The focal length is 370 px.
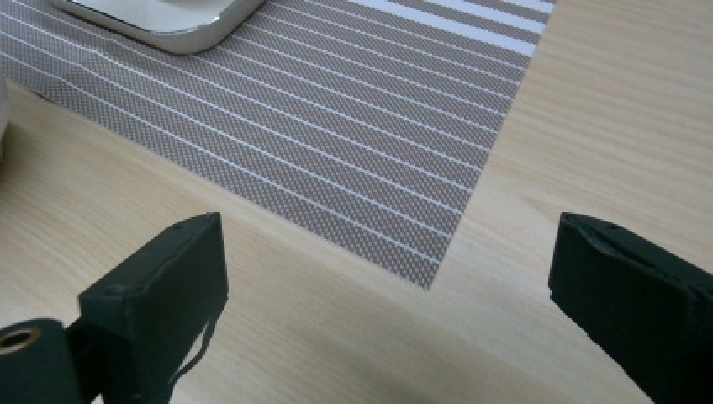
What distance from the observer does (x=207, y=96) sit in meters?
0.196

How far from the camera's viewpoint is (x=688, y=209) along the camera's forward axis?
0.521ft

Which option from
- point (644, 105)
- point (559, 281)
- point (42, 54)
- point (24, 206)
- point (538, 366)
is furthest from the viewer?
point (42, 54)

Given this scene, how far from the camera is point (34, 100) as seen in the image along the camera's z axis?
7.75 inches

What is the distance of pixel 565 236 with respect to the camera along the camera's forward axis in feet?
0.276

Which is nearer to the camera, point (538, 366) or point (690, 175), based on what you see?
point (538, 366)

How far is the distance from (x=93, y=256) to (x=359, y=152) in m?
0.123

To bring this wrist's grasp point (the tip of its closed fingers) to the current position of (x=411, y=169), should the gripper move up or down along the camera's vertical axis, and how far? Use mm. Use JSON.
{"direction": "up", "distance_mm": 22}

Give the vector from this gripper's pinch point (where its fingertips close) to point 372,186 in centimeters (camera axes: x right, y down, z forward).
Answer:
(-0.1, -1.4, 5.4)

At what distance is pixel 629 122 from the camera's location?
183 mm

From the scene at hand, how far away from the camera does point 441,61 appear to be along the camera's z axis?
20.6 centimetres

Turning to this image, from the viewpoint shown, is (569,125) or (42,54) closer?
(569,125)

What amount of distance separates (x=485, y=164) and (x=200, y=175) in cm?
13.3

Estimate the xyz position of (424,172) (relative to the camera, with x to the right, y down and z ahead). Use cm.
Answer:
(3.2, -1.3, 17.0)

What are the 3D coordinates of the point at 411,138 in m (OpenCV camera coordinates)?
(0.027, -0.031, 0.179)

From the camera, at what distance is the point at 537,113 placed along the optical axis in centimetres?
18.7

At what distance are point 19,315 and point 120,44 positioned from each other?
159mm

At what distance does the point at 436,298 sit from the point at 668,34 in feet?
0.722

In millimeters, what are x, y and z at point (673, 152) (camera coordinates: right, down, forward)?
(152, -24, 174)

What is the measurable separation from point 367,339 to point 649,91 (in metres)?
0.197

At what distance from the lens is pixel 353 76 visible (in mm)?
201

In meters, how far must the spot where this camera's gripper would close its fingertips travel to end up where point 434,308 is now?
0.049

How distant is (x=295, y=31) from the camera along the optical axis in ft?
0.727

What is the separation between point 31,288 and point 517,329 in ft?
0.627

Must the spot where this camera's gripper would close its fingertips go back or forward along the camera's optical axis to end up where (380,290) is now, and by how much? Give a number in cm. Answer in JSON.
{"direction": "forward", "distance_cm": 3.1}

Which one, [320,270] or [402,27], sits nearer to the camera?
[320,270]

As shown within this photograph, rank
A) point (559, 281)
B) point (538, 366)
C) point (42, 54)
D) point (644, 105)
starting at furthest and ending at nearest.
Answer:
point (42, 54) > point (644, 105) > point (538, 366) > point (559, 281)
